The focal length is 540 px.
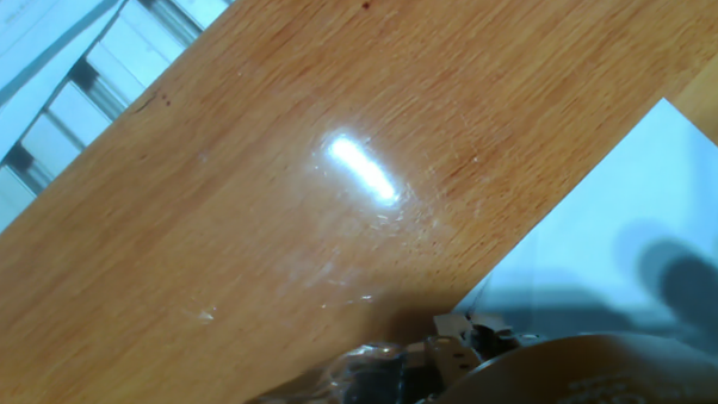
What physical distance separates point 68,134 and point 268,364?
130 mm

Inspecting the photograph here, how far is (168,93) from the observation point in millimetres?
236

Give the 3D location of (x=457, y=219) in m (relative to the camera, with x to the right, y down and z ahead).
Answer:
(0.042, 0.008, 0.227)

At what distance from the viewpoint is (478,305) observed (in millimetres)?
223

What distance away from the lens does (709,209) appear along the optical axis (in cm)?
22.2

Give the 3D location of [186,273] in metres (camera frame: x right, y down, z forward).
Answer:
(-0.072, 0.030, 0.229)

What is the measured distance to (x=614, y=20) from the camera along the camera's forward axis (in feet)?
0.758

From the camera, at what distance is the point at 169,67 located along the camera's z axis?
0.777ft

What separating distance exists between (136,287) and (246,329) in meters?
0.049

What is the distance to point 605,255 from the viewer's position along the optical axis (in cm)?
22.2

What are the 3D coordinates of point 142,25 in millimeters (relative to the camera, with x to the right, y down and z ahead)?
(-94, -77, 239)

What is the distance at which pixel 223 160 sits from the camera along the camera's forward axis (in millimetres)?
233

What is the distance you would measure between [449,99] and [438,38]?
0.027 m

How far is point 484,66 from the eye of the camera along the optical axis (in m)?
0.232

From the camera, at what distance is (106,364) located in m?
0.227

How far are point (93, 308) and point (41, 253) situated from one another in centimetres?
3.2

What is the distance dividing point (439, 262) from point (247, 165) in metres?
0.092

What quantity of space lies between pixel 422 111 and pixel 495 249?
6.6cm
